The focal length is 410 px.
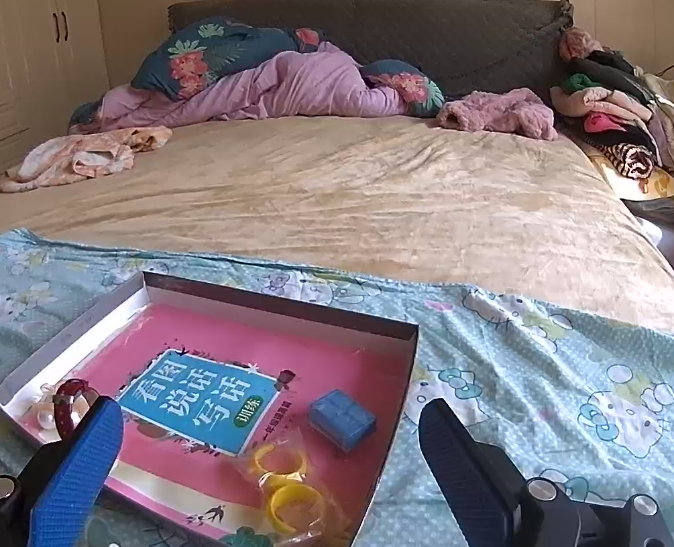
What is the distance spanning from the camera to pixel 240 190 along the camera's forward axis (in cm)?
75.0

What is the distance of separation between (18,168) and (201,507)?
1.311 metres

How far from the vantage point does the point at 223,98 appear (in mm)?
1410

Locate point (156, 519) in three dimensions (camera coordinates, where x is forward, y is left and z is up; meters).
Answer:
(0.196, 0.102, -0.147)

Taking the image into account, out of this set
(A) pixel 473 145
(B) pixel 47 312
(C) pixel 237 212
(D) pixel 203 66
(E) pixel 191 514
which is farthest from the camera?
(D) pixel 203 66

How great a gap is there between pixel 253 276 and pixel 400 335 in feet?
0.655

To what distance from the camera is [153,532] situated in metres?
0.205

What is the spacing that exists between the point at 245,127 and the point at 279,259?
98.0 centimetres

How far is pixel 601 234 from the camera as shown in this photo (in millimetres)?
636

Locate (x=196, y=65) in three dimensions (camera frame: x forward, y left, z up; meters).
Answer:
(1.276, 0.471, 0.754)

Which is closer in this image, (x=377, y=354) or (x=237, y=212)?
(x=377, y=354)

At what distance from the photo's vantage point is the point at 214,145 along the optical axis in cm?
109.6

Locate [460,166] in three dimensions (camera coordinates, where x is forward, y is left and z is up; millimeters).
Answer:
(908, -291, 247)

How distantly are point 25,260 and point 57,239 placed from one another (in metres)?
0.079

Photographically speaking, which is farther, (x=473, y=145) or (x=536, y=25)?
(x=536, y=25)

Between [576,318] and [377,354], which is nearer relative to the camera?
[377,354]

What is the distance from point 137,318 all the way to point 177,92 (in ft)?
3.939

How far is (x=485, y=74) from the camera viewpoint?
1.671 m

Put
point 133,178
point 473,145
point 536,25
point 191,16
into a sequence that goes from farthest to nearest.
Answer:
point 191,16 → point 536,25 → point 473,145 → point 133,178

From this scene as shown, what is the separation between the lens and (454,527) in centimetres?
21.8

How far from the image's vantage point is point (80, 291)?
44.0cm

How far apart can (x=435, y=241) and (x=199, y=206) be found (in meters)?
0.393

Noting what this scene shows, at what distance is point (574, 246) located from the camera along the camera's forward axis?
59.0 cm
